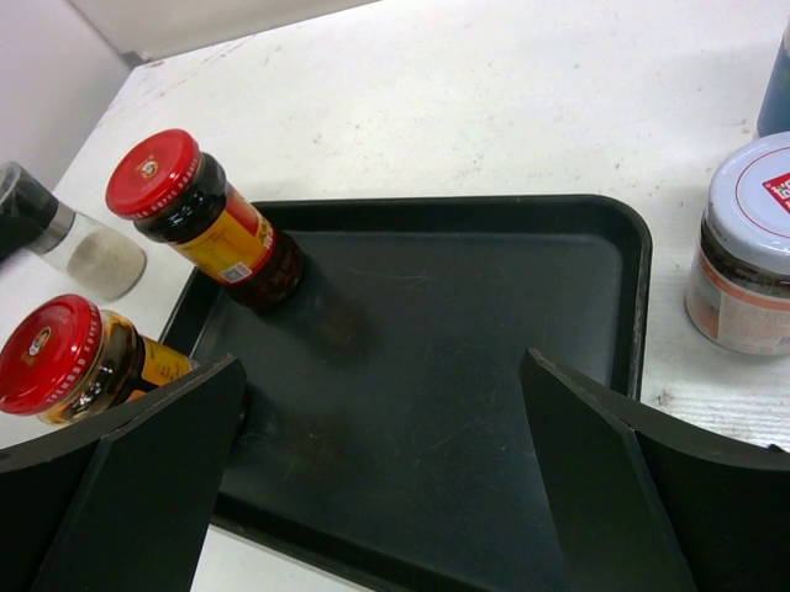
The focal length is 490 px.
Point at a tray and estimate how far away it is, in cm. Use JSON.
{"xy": [383, 465], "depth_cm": 28.8}
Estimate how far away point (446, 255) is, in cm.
34.2
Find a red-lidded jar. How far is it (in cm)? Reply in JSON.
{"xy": [168, 185], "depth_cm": 27.7}
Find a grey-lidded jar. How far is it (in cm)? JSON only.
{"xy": [100, 258], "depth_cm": 44.0}
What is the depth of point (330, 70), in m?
0.51
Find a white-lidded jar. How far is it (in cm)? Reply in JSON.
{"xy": [738, 283], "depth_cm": 19.6}
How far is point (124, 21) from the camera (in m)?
0.72
